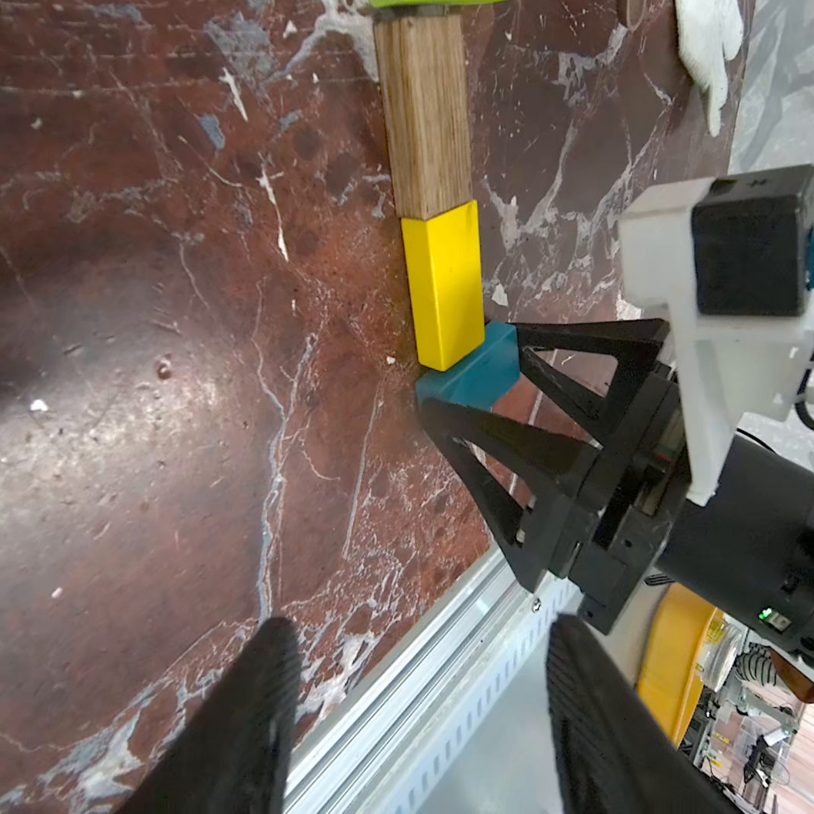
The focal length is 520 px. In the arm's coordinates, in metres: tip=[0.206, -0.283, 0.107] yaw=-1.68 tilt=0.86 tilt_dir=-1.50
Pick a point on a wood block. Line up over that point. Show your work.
Wood block: pixel (419, 42)
Spot straight below the gripper: (182, 459)
Gap right in the image ≈ 0.086 m
Gap up in the image ≈ 0.112 m
Image right, in the arm's axes = (cos(yaw), sin(yaw)) = (cos(-1.68), sin(-1.68)) = (-0.109, -0.994)
Image up, in the arm's axes = (-sin(yaw), cos(yaw)) = (0.994, -0.109)
Move = gap right * image right + gap up * image up = 0.086 * (-0.109, -0.994) + 0.112 * (0.994, -0.109) = (0.102, -0.098) m
Goal = tip + move = (0.206, -0.283) + (0.102, -0.098) = (0.308, -0.381) m
Length of the move = sqrt(0.102^2 + (-0.098)^2) = 0.141 m
Already lined up (within 0.02 m)? 0.141 >= 0.02, so no
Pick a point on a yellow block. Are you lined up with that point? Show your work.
Yellow block: pixel (445, 277)
Spot straight below the gripper: (182, 459)
Gap right in the image ≈ 0.101 m
Gap up in the image ≈ 0.038 m
Image right, in the arm's axes = (cos(yaw), sin(yaw)) = (cos(-1.68), sin(-1.68)) = (-0.109, -0.994)
Image up, in the arm's axes = (-sin(yaw), cos(yaw)) = (0.994, -0.109)
Move = gap right * image right + gap up * image up = 0.101 * (-0.109, -0.994) + 0.038 * (0.994, -0.109) = (0.027, -0.105) m
Goal = tip + move = (0.206, -0.283) + (0.027, -0.105) = (0.233, -0.388) m
Length of the move = sqrt(0.027^2 + (-0.105)^2) = 0.108 m
Lined up (within 0.02 m)? 0.108 >= 0.02, so no
